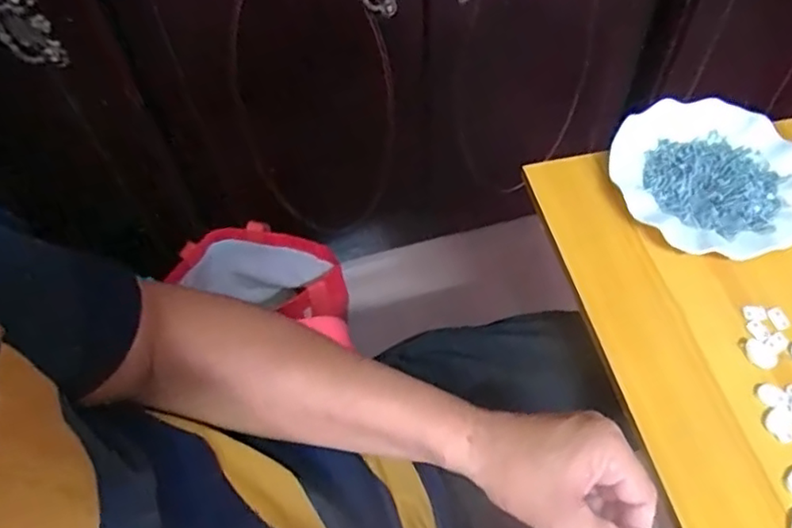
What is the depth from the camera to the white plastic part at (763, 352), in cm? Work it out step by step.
Edge pixels: (744, 344), (776, 364)
Real span parallel to the image plane ≈ 3.0 cm
Apparent span = √((776 - 744)² + (364 - 344)²) = 38 px
Focal length ≈ 630 px
Distance = focal length × real span / apparent span = 630 × 3.0 / 38 = 49.7 cm
